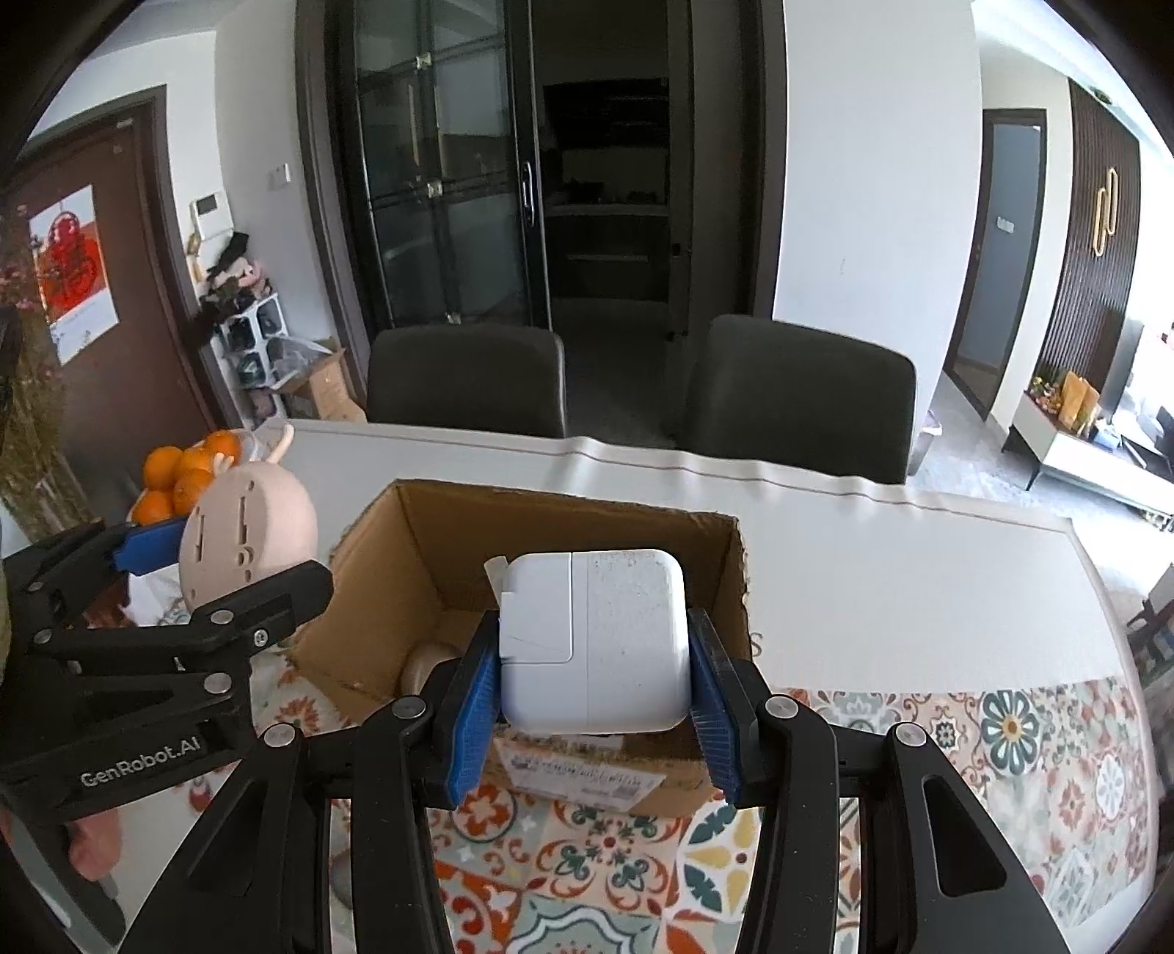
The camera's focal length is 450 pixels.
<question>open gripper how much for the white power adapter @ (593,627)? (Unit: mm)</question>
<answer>42 millimeters.</answer>
